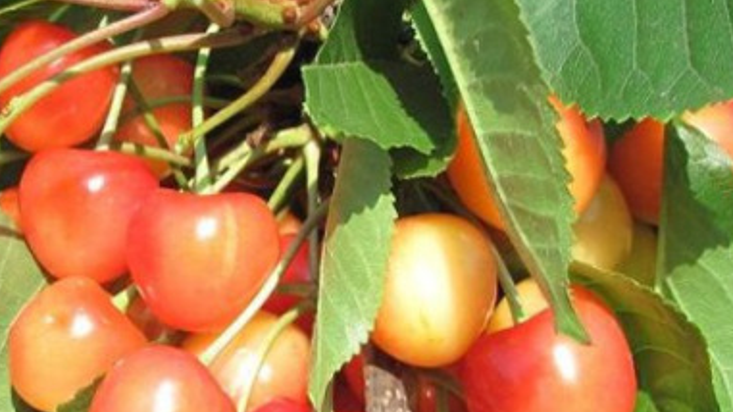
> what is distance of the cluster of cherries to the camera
345 millimetres
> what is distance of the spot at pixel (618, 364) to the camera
332 millimetres
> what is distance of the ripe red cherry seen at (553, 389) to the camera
330 millimetres
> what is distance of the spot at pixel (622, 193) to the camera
363 millimetres
